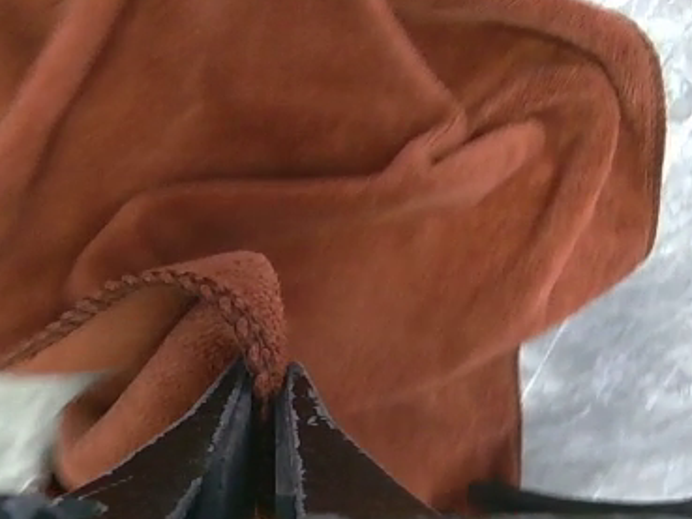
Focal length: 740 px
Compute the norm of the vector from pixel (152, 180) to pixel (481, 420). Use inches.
They're about 6.3 inches apart.

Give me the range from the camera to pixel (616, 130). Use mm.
249 millimetres from the camera.

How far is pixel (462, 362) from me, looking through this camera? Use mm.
I'd estimate 255 millimetres.

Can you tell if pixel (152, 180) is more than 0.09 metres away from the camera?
Yes

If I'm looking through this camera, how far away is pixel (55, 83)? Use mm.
Close to 178 millimetres.

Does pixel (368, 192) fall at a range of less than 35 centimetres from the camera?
Yes

